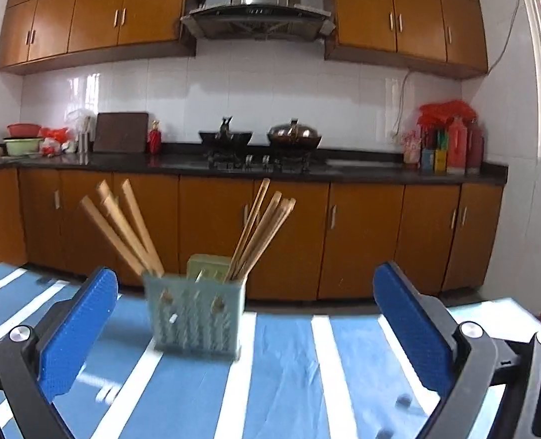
the striped table at <287, 418> range from camera = 12.7 inches.
distance camera to the pale green slotted utensil holder at <197, 316> = 15.5 inches.
Euclidean the pale green slotted utensil holder at <197, 316>–the striped table at <287, 418> = 7.1 inches.
farther target (the surface at <295, 90>, the surface at <255, 344>) = The surface at <295, 90>.
estimated 3D distance, the surface at <255, 344> to the surface at <339, 343> = 5.4 inches.
